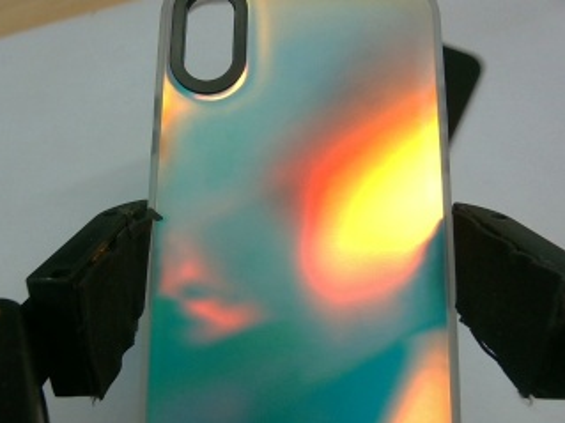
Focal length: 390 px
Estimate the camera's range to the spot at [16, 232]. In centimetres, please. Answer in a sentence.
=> The distance between the lens and the spot at [16, 232] is 18.8 centimetres.
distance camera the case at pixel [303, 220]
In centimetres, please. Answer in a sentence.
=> Relative to the camera, the case at pixel [303, 220] sits at a depth of 8.3 centimetres.
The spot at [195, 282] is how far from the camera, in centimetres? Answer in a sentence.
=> The estimated depth of the spot at [195, 282] from the camera is 7.9 centimetres.
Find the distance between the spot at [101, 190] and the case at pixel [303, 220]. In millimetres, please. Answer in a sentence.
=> Going straight from the spot at [101, 190] to the case at pixel [303, 220] covers 159 millimetres.
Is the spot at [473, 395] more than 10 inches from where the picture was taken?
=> no
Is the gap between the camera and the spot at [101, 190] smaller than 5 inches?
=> no
